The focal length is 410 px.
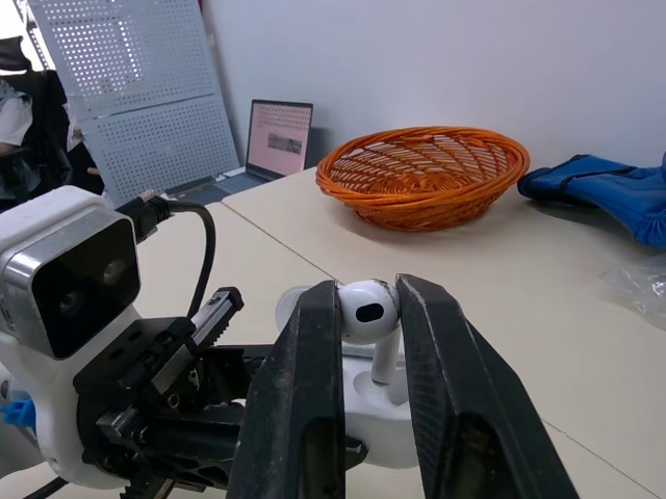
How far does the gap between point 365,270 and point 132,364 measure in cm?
31.9

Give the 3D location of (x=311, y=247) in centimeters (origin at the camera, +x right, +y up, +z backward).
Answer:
(-2.8, 0.2, -50.3)

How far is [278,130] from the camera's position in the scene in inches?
39.71

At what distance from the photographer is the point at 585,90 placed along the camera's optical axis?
0.510m

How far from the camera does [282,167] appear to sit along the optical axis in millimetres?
1019

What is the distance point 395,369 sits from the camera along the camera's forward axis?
120 millimetres

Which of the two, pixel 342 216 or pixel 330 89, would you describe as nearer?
pixel 342 216

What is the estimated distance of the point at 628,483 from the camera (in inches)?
9.02

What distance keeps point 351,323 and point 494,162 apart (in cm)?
54.5

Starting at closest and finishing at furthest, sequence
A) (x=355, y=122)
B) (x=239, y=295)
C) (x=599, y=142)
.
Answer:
(x=239, y=295), (x=599, y=142), (x=355, y=122)

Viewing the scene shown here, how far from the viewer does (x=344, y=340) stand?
0.098 meters

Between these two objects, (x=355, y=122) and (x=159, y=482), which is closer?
(x=159, y=482)

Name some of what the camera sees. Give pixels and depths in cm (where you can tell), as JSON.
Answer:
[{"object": "earbud", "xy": [364, 307], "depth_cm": 9.5}, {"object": "white perforated board", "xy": [134, 94]}]

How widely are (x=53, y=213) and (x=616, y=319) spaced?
40.6cm

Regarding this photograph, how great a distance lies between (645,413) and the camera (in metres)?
0.268

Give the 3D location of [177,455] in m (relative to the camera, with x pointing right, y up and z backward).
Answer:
(-0.051, -0.068, -0.131)

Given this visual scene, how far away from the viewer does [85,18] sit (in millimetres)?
1134

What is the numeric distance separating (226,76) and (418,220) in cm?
101.1
